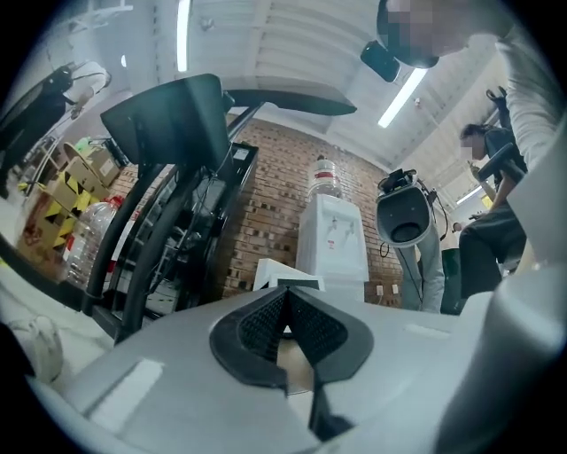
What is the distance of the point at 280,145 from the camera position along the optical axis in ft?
4.83

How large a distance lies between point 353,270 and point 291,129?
6.756 ft

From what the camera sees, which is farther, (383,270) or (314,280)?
(383,270)

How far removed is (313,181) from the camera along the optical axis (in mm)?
923

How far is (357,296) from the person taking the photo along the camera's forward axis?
52.3 centimetres

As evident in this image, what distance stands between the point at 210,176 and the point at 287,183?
0.92 metres

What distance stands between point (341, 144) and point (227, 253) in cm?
240.2

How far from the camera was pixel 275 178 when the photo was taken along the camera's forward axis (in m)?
1.20

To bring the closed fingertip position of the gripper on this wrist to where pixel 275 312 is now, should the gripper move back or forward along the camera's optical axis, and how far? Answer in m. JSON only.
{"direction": "back", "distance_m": 0.019}

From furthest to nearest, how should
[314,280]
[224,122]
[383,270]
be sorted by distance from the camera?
[383,270] → [224,122] → [314,280]

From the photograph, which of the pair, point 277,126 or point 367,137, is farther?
point 367,137

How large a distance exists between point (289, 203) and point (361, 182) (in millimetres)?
1210

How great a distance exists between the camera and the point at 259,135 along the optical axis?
1.47 m

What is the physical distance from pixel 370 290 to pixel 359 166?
5.789ft

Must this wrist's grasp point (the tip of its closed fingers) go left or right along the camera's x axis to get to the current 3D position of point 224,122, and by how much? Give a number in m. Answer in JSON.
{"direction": "left", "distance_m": 0.141}

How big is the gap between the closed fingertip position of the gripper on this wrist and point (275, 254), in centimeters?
79.9

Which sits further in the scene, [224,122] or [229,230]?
[229,230]

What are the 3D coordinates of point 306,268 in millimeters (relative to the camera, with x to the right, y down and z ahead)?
(96, 206, 601)

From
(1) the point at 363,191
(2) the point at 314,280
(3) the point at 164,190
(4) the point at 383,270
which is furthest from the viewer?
(1) the point at 363,191

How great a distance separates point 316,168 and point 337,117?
1662 millimetres

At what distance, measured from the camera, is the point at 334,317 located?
2.51 inches

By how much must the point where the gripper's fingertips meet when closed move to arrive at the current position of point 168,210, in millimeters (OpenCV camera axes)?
(-299, -87, 161)

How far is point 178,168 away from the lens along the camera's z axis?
12.79 inches

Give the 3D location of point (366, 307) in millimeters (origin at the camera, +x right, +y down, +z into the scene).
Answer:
(51, 52, 68)

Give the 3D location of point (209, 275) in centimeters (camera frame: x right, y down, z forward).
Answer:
(-25.2, 17.1, 39.4)

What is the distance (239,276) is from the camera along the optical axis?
765 millimetres

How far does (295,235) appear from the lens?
1.00 metres
